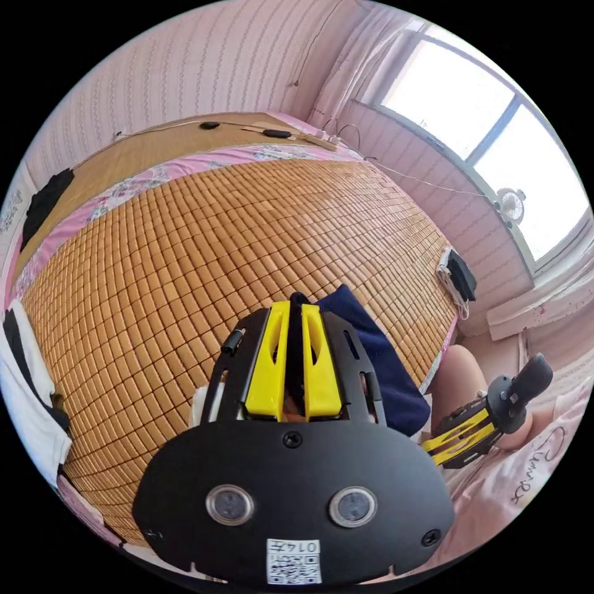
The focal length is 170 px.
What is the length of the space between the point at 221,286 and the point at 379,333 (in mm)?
313

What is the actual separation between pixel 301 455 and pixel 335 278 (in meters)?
0.335

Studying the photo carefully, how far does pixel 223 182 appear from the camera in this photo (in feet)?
1.281

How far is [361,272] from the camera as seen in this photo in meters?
0.383

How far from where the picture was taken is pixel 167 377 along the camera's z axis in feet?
0.662

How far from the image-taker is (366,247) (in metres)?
0.428

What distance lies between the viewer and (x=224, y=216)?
0.342 metres

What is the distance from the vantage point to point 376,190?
0.623 metres

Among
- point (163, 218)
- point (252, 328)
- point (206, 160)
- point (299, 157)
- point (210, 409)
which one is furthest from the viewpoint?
point (299, 157)

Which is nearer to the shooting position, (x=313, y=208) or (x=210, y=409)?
(x=210, y=409)

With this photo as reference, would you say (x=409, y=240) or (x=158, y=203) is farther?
(x=409, y=240)

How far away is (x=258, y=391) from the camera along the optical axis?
2.58 inches

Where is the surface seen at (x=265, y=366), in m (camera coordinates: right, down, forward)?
(-0.015, 0.029, 0.076)

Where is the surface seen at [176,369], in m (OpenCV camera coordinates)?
(-0.184, 0.097, 0.211)

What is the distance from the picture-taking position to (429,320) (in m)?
0.399

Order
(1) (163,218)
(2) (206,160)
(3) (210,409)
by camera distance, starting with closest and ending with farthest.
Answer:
(3) (210,409)
(1) (163,218)
(2) (206,160)

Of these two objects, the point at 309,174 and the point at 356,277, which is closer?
the point at 356,277

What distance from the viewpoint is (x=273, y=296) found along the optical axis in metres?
0.306

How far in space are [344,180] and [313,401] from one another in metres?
0.746

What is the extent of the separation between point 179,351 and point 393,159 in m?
1.767

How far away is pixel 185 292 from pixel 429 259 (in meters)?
0.731

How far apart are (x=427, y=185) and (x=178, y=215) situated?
158.9 cm

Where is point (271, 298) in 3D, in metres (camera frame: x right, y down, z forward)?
(-0.048, -0.009, 0.303)
